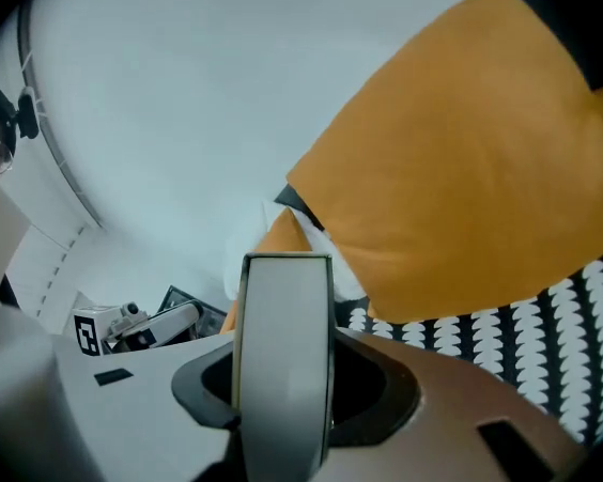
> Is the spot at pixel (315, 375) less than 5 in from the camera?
Yes
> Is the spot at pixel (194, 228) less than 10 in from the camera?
No
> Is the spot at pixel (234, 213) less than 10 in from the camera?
No
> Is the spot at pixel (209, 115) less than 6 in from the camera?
No
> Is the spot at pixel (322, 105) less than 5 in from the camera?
No
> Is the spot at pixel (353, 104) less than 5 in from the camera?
No
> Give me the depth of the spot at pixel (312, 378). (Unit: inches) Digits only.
2.3
